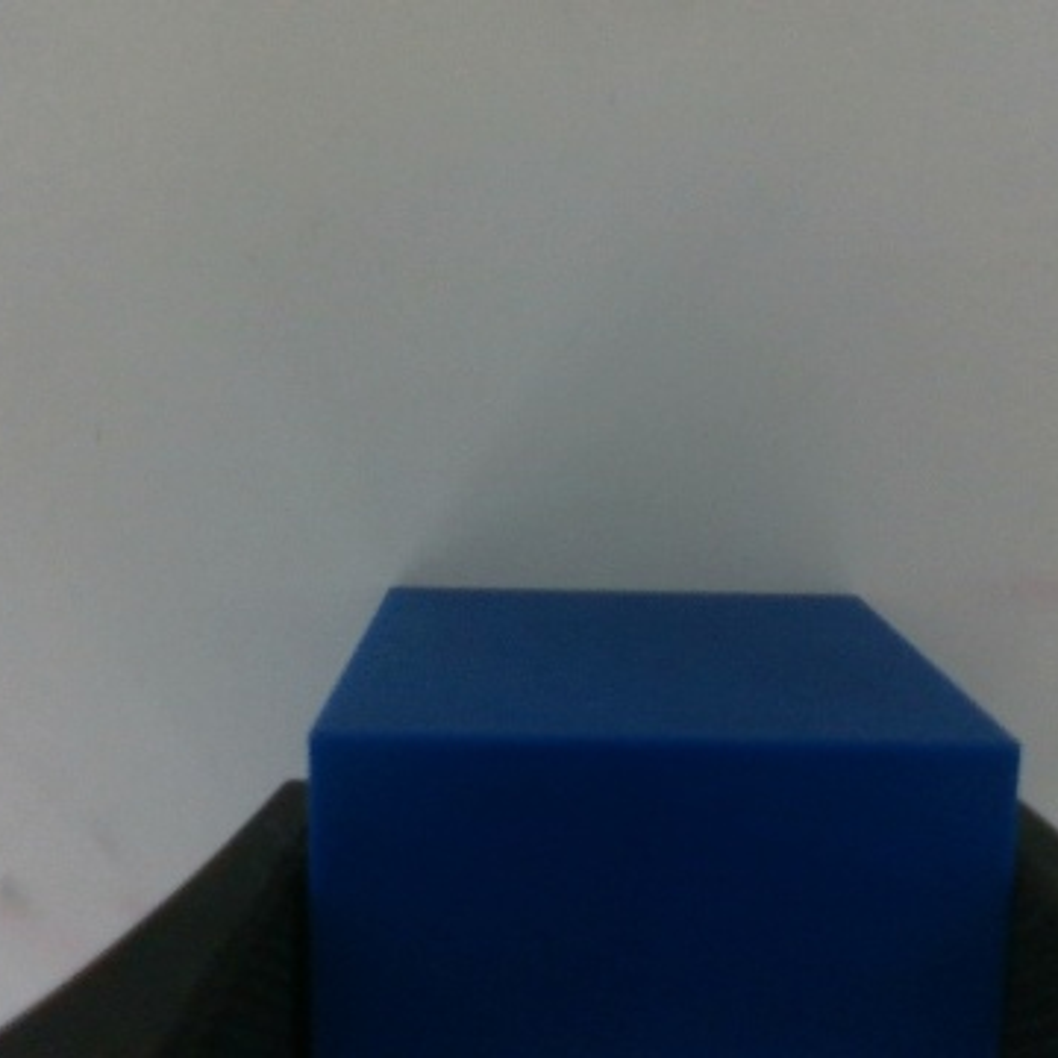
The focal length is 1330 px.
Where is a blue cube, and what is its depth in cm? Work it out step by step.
Location: (662, 833)
Edge pixels: (310, 822), (1015, 822)
Span in pixels = 1015 - 310 = 705 px
Actual span: about 5.4 cm
Depth = focal length * actual span / span in pixels = 1330 * 5.4 / 705 = 10.2 cm
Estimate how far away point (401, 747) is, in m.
0.102
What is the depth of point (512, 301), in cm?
15.3
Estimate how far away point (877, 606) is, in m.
0.158
